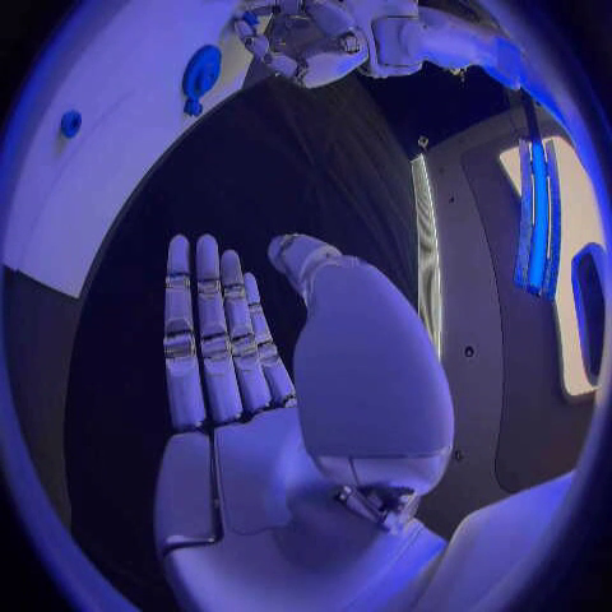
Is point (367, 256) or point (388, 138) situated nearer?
point (367, 256)

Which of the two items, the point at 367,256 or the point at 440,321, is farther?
the point at 440,321

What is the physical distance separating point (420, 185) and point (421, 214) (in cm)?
44.5

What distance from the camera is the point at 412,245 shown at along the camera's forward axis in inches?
62.67

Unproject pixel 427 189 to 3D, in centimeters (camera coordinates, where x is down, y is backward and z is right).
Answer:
(-125.0, -177.7, 171.0)

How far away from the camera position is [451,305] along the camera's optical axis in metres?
1.333

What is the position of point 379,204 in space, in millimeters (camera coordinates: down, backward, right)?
(-601, -1144, 585)

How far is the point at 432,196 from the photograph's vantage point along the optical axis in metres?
1.704

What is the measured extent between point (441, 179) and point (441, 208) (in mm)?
383

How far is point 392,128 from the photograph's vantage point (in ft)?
5.525

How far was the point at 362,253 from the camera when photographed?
37.11 inches

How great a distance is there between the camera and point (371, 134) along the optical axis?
120.7cm

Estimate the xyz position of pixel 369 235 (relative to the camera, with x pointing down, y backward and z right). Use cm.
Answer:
(-34.8, -100.7, 42.4)

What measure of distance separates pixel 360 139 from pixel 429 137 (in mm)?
1716

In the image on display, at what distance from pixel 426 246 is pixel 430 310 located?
0.628 m

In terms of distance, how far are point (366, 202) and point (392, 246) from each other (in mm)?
406

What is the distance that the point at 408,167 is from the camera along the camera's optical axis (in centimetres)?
191.4

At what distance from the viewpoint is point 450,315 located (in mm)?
1326

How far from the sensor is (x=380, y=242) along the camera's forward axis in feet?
3.650

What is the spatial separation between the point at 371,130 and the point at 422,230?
43.95 inches
